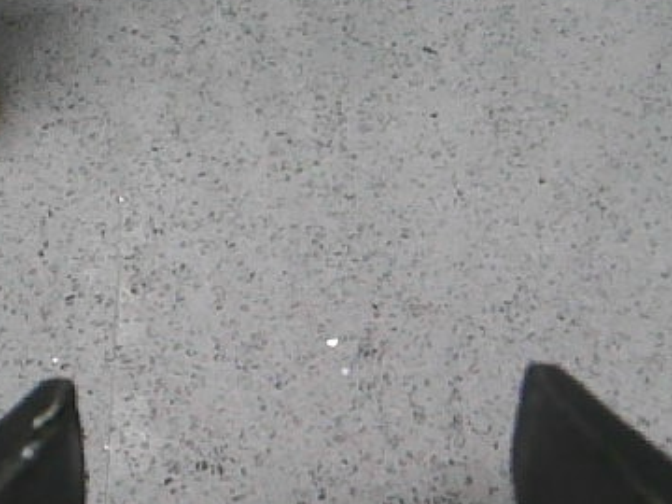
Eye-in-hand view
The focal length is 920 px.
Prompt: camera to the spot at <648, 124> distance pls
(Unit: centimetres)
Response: 35 cm

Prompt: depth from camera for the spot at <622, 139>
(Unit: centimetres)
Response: 34 cm

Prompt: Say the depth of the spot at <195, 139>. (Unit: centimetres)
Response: 35 cm

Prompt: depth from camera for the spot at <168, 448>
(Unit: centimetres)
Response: 29 cm

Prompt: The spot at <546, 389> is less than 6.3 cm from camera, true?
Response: no

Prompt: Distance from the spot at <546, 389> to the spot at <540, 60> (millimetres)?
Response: 279 mm

